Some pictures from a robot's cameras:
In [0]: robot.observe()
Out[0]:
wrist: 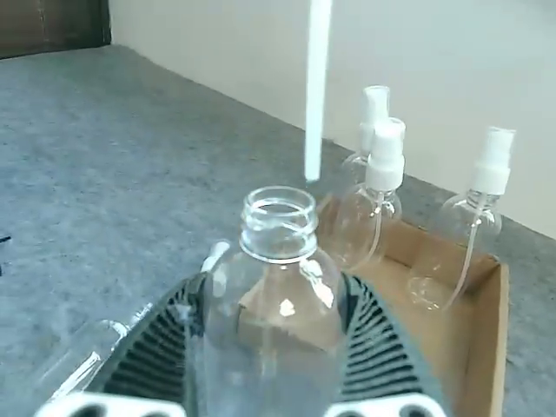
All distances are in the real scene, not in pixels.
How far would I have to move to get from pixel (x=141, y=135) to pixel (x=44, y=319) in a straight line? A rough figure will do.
260 millimeters
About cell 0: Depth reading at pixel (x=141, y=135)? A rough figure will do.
458 millimeters
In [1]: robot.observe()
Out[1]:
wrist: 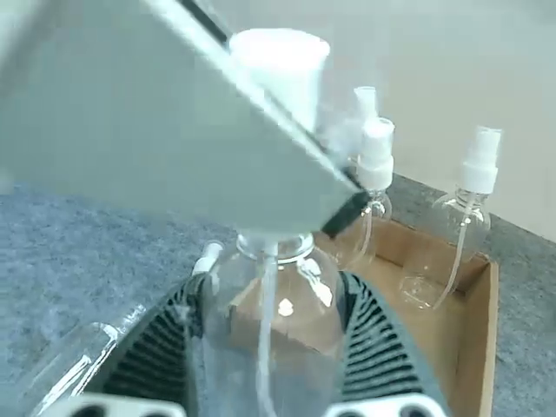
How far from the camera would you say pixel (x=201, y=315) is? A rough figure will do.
108 millimeters
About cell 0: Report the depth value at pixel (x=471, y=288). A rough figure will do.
325 millimeters
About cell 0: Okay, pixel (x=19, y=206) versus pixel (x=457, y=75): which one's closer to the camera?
pixel (x=19, y=206)
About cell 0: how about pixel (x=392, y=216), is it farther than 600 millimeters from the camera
no
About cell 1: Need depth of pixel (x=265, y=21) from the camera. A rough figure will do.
506 millimeters
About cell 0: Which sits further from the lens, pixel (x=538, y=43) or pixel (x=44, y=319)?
pixel (x=538, y=43)
